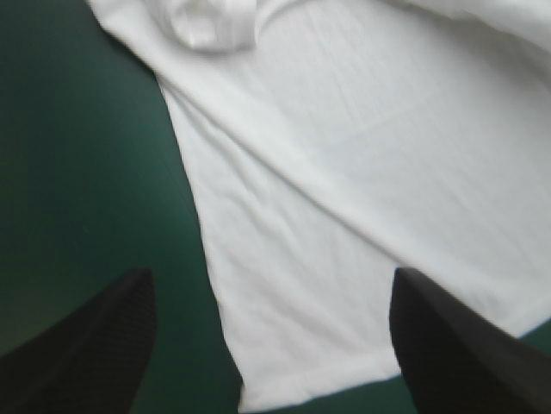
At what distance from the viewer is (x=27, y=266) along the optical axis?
326mm

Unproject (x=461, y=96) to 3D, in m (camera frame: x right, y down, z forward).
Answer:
(0.165, -0.078, 0.374)

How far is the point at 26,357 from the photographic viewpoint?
0.074 metres

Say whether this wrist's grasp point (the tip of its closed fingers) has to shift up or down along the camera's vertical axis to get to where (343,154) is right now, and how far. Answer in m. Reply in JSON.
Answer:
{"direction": "up", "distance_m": 0.057}

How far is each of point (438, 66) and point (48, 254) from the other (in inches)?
14.07

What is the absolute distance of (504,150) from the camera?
36.9cm

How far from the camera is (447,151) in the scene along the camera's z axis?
36.2cm

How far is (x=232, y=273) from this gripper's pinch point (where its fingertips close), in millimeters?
220

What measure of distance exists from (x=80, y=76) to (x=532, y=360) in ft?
1.194

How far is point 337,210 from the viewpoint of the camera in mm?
336

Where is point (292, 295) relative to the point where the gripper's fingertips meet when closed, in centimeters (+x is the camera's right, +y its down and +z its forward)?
(1.4, 5.4, 21.4)

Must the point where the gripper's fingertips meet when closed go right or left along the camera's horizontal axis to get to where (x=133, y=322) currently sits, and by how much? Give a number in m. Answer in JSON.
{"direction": "left", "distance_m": 0.035}

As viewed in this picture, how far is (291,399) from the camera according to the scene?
0.323m

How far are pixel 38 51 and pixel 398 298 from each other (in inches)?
14.07

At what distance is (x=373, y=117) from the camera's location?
0.359m

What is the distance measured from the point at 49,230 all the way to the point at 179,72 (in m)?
0.160

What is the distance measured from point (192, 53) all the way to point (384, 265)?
23.3cm

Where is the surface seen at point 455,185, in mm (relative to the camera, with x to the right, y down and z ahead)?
(154, -1, 359)

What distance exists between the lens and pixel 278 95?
13.86 inches

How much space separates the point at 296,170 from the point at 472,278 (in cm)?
16.6

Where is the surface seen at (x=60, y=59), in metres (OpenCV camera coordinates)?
(-0.173, -0.103, 0.353)

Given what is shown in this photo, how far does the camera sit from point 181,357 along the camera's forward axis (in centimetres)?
32.6
